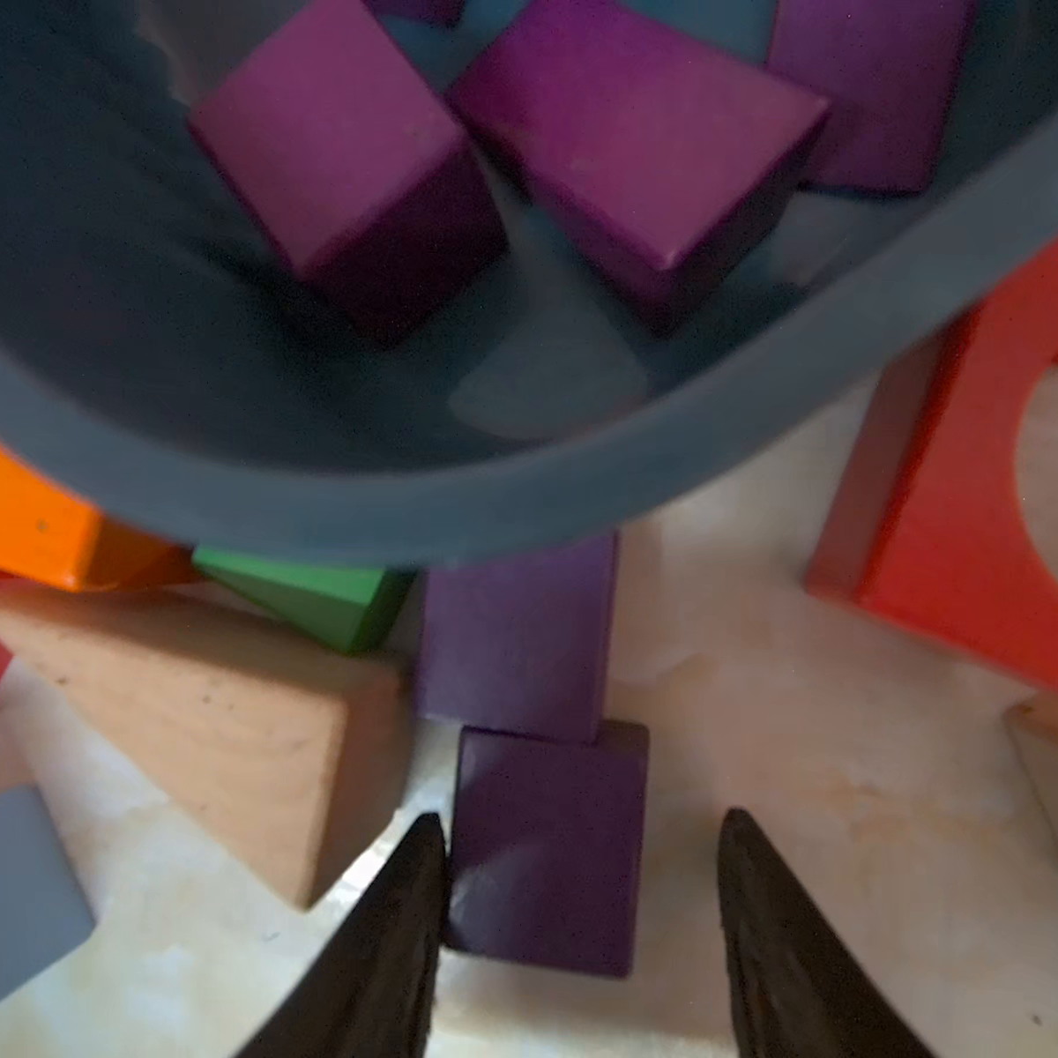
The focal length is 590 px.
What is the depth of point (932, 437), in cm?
7.3
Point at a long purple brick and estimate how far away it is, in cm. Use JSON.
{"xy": [545, 857], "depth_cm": 8.6}
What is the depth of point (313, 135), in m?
0.08
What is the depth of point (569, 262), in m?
0.11
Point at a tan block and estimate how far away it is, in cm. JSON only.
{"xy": [268, 729], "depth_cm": 7.7}
